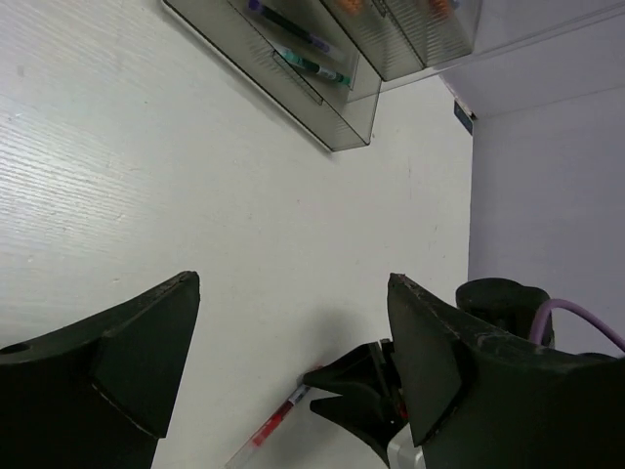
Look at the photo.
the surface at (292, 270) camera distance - 407mm.
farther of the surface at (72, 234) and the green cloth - Not found.
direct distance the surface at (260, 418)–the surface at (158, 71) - 320mm.
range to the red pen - 369mm.
